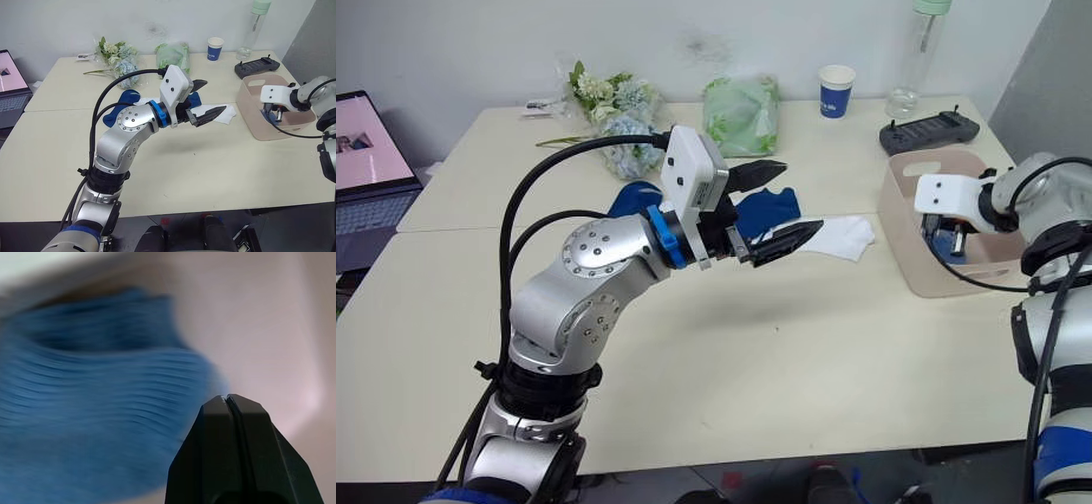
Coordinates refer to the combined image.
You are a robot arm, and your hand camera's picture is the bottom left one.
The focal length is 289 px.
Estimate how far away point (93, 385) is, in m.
0.125
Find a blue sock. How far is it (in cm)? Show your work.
Pixel: (79, 420)
Endpoints: (65, 303), (110, 502)
Span in the image = √((110 - 65)² + (502 - 303)²) = 204 px
Physical span ≈ 9.3 cm
Depth = focal length · physical span / span in the image = 289 · 9.3 / 204 = 13.2 cm
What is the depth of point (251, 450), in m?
0.066
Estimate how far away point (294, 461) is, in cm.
6.6
